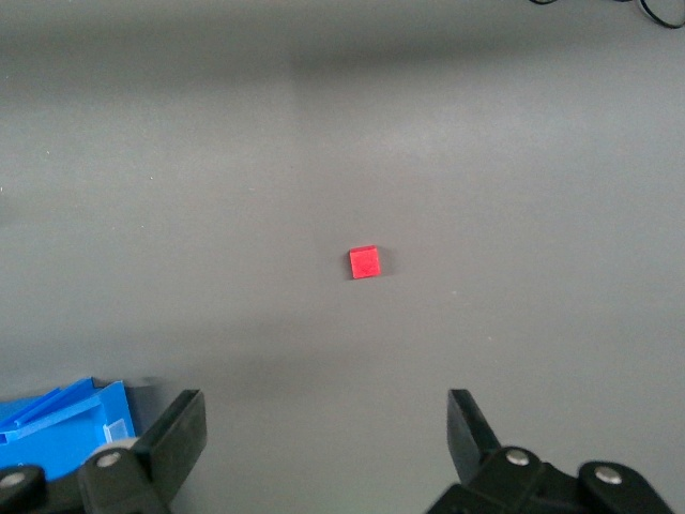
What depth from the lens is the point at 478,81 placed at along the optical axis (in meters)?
0.55

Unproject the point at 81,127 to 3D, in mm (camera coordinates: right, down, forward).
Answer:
(-364, -180, 566)

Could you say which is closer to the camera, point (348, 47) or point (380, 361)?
point (348, 47)

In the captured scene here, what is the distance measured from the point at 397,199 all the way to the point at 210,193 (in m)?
0.26

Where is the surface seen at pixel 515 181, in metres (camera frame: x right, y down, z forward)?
(0.233, -0.106, 0.566)

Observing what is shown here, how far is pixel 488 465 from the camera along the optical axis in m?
0.10

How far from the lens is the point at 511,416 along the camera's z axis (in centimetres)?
61.8

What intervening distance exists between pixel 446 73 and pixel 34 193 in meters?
0.60

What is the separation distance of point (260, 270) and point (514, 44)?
457 mm

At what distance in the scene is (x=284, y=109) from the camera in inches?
21.96

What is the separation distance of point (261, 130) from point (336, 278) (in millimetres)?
229

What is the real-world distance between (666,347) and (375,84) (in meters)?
0.56

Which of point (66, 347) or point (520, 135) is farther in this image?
point (66, 347)

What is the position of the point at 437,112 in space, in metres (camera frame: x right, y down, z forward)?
(0.123, -0.196, 0.554)

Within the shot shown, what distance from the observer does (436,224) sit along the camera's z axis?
57.7 cm

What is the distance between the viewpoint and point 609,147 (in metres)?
0.56

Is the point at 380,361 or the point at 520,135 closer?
the point at 520,135

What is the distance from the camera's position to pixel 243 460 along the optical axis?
25.11 inches

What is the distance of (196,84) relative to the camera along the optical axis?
55.5 centimetres

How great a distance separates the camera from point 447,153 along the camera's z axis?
1.845 feet

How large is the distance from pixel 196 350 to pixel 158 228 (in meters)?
0.19
